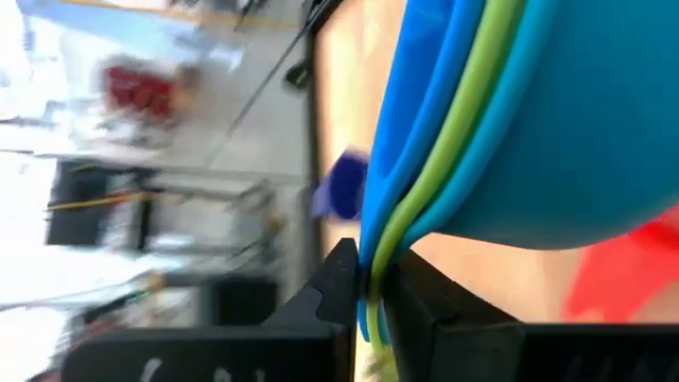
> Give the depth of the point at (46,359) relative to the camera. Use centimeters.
263.0 cm
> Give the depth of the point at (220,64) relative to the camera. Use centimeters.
404.9 cm
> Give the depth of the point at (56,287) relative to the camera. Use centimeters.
276.1 cm
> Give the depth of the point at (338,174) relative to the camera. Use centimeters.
42.6 cm
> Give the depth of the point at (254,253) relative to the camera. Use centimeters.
321.6 cm
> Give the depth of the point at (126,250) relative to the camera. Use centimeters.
287.4 cm
